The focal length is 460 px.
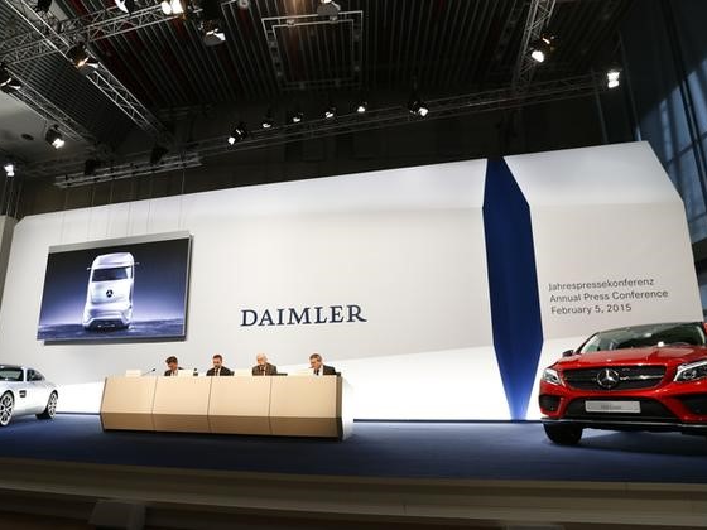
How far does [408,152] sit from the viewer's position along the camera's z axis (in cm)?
1117

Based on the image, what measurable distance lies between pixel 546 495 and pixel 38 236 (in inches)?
472

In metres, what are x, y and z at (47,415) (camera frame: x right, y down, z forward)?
(-5.12, 2.53, 7.34)

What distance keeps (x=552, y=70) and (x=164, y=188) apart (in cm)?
969

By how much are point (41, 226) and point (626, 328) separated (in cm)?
1198

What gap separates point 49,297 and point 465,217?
9075mm

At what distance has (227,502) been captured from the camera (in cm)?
262

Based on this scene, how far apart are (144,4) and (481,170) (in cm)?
647

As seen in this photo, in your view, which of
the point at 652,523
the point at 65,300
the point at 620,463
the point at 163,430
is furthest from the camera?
the point at 65,300

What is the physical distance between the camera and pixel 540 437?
5170 mm

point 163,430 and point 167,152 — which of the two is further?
point 167,152

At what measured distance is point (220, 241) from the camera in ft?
30.3

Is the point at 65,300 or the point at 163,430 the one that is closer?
the point at 163,430

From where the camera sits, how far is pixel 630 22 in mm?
10329

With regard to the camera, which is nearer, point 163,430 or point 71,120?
point 163,430

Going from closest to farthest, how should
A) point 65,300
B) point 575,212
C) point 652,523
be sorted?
1. point 652,523
2. point 575,212
3. point 65,300

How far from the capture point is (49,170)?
1169 centimetres

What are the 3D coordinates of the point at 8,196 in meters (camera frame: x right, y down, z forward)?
(-9.38, -1.87, 11.82)

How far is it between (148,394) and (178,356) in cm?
331

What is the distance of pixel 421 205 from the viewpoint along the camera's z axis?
859 centimetres

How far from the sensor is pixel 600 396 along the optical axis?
12.9ft

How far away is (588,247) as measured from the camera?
7.85m

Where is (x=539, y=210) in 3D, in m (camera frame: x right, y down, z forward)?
(3.13, -0.93, 8.18)
